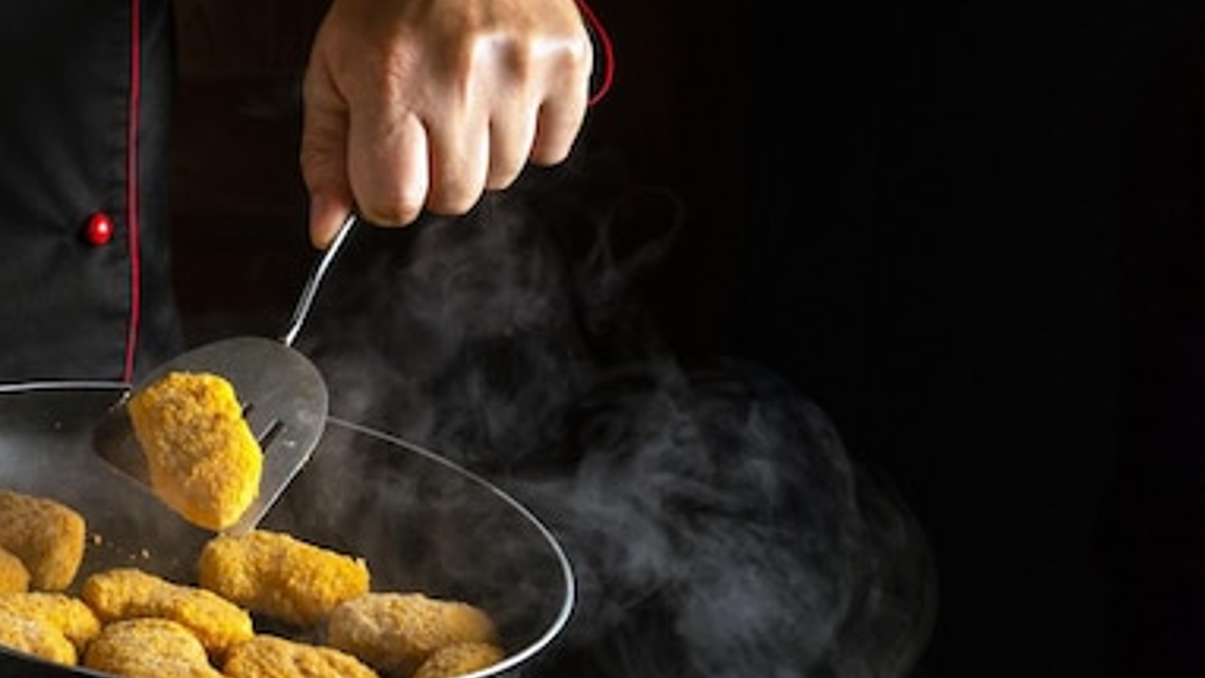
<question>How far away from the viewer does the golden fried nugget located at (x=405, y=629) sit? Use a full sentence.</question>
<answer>The golden fried nugget located at (x=405, y=629) lies at roughly 1.17 meters from the camera.</answer>
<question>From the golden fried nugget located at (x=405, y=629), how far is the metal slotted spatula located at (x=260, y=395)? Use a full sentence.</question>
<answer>As the crow flies, the golden fried nugget located at (x=405, y=629) to the metal slotted spatula located at (x=260, y=395) is 0.11 meters.</answer>
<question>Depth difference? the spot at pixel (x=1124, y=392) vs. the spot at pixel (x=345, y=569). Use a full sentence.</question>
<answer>The difference in camera distance, the spot at pixel (x=1124, y=392) minus the spot at pixel (x=345, y=569), is 0.30 meters.</answer>
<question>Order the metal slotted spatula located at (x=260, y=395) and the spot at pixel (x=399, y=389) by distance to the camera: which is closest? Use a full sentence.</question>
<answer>Between the metal slotted spatula located at (x=260, y=395) and the spot at pixel (x=399, y=389), the one more in the foreground is the metal slotted spatula located at (x=260, y=395).</answer>
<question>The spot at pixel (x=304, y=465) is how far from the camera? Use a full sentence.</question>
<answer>The camera is separated from the spot at pixel (x=304, y=465) by 1.24 meters.</answer>
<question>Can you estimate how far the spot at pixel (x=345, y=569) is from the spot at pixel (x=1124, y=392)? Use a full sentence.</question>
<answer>The spot at pixel (x=1124, y=392) and the spot at pixel (x=345, y=569) sit about 0.47 meters from each other.</answer>
